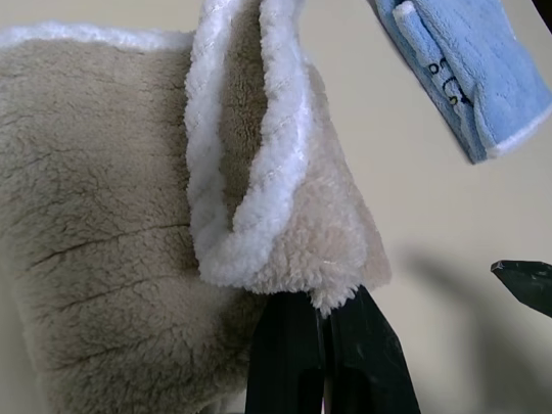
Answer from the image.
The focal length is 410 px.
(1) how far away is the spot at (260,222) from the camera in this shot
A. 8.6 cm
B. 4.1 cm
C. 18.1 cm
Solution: A. 8.6 cm
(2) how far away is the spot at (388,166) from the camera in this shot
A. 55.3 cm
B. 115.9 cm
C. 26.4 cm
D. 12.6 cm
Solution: C. 26.4 cm
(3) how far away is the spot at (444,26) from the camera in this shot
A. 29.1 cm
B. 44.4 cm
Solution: A. 29.1 cm
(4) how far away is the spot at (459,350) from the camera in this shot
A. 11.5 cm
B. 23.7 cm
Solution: B. 23.7 cm
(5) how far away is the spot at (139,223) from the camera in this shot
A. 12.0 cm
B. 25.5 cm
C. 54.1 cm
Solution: A. 12.0 cm
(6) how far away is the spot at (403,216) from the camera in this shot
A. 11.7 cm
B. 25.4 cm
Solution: B. 25.4 cm
